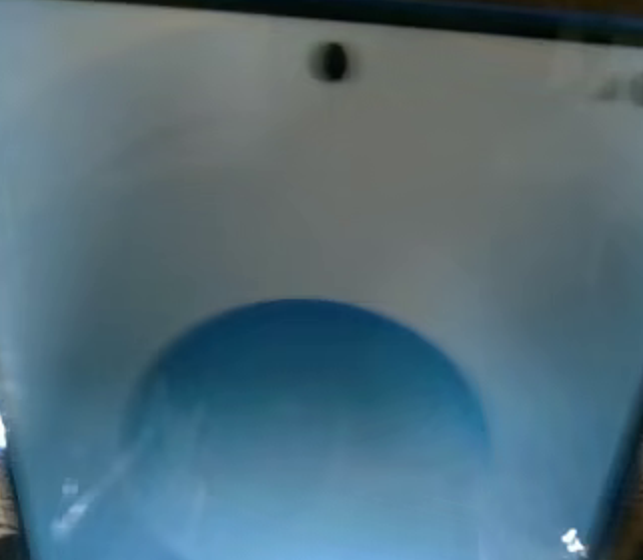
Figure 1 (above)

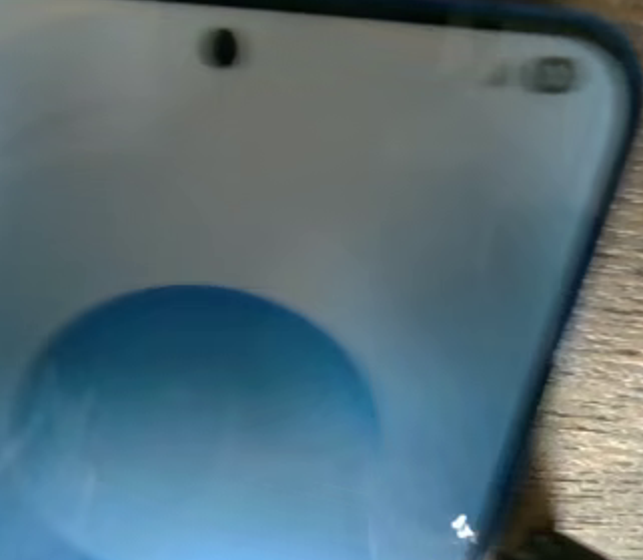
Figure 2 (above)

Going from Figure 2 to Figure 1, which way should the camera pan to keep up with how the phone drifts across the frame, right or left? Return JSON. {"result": "right"}
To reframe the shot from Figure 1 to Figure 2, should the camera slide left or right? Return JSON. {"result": "right"}
